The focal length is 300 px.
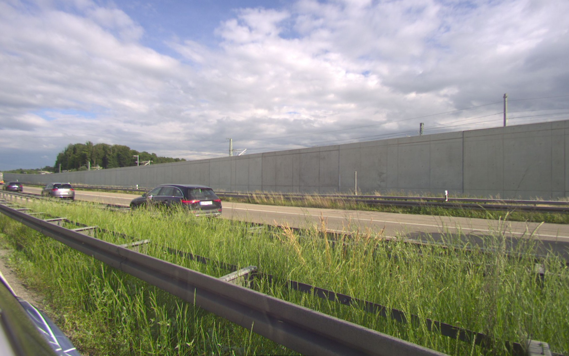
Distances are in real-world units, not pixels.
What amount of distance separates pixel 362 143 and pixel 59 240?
76.8 ft

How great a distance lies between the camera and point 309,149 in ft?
97.6

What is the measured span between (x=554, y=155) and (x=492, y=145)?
3.13 metres

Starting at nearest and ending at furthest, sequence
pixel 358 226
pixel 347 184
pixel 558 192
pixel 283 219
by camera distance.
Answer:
pixel 358 226
pixel 283 219
pixel 558 192
pixel 347 184

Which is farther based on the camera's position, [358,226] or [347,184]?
[347,184]

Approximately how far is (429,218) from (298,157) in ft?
57.7

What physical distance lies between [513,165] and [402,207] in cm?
816

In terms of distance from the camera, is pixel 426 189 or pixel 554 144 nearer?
pixel 554 144

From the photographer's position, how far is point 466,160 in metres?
20.8

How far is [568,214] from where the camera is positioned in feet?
43.0

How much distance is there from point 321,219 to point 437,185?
13.1 m

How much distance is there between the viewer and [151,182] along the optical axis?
1997 inches

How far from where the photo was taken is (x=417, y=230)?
10.0 meters

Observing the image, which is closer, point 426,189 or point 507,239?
point 507,239

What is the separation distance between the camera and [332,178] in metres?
27.9

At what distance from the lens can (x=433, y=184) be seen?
22.2 meters

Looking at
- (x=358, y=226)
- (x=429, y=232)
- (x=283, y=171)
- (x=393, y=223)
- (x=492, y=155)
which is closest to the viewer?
(x=429, y=232)

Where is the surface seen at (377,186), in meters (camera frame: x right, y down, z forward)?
(8.27, 0.75, 25.00)

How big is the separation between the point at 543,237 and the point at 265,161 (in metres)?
26.8

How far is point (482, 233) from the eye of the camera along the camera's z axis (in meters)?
9.43

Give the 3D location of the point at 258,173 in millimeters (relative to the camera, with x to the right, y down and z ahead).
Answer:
(-2504, -455, 34317)

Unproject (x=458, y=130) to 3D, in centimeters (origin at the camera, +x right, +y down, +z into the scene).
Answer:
(1280, -324, 2118)

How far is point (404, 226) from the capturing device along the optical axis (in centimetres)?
1110
